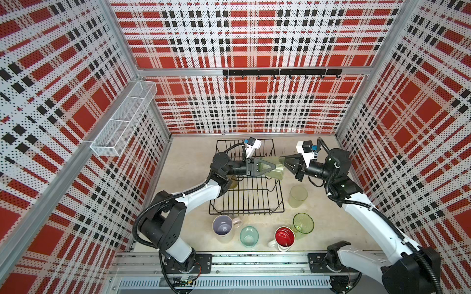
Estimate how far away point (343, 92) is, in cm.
103.9
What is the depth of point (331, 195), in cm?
56.0
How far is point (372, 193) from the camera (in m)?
0.950
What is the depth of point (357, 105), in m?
1.048
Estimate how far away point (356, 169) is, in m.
1.086
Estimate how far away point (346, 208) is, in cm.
53.6
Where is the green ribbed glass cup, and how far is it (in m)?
(280, 162), 0.682 m
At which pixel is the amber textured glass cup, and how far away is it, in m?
(233, 184), 0.941 m
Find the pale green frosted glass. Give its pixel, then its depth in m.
(295, 199), 0.829 m
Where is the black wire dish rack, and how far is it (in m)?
(262, 194), 0.929 m
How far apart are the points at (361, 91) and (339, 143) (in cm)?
38.3
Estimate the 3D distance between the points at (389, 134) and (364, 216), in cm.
55.5
